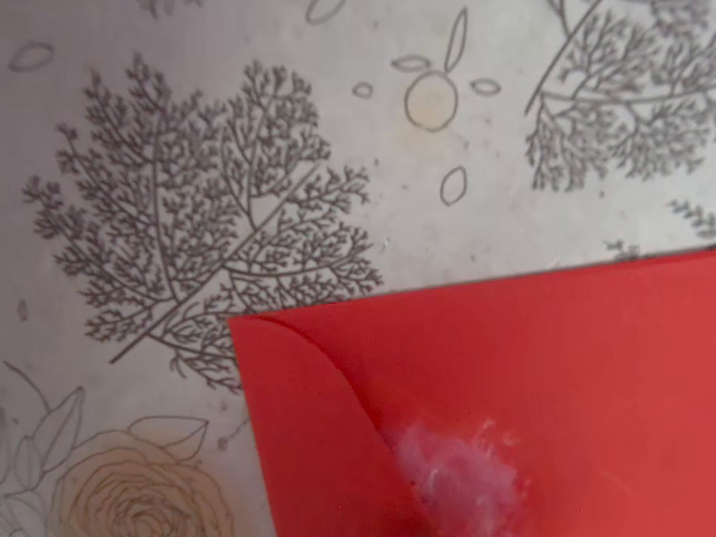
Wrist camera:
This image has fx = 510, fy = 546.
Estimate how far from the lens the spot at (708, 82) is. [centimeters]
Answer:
around 7.6 centimeters
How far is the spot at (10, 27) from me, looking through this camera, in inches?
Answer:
around 3.6 inches
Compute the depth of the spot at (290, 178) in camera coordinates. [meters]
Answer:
around 0.090 meters
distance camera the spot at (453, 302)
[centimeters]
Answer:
around 8.9 centimeters
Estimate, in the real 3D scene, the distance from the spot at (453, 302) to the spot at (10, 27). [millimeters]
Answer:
around 84 millimeters
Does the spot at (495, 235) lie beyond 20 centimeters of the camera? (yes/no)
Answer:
no
